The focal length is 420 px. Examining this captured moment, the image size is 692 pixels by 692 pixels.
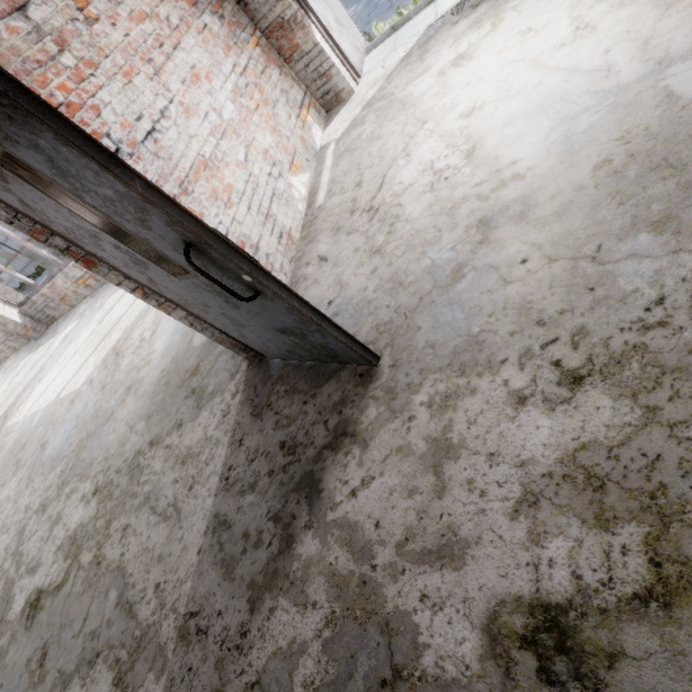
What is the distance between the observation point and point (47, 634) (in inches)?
143

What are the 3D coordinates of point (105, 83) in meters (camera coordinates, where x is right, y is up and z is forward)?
(-1.70, 1.88, 2.96)

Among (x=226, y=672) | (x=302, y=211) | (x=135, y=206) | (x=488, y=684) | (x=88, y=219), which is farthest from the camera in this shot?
(x=302, y=211)

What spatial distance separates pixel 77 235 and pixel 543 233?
2.59 metres

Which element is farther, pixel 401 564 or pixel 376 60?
pixel 376 60

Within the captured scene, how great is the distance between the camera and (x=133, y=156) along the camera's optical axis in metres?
2.97

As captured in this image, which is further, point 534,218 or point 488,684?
point 534,218

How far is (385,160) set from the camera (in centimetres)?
383

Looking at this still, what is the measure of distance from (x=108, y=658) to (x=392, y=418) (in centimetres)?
254

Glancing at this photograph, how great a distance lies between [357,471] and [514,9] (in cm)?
431

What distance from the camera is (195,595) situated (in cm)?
272

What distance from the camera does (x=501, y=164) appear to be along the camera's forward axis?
2.75 meters

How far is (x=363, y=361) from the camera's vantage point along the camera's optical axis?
2620 millimetres

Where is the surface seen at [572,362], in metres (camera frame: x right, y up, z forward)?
(1.01, -0.07, 1.83)

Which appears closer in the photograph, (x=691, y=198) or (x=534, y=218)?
(x=691, y=198)

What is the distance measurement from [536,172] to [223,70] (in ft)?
10.8

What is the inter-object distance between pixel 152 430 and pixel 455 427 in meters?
3.25

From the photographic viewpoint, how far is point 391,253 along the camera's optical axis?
308 centimetres

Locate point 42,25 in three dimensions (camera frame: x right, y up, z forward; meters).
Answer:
(-1.97, 2.10, 2.71)

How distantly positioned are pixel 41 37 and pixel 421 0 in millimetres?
8749

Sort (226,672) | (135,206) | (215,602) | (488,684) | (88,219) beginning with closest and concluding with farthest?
1. (488,684)
2. (135,206)
3. (88,219)
4. (226,672)
5. (215,602)

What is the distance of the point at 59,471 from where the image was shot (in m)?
5.32

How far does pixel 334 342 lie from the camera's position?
2.49m
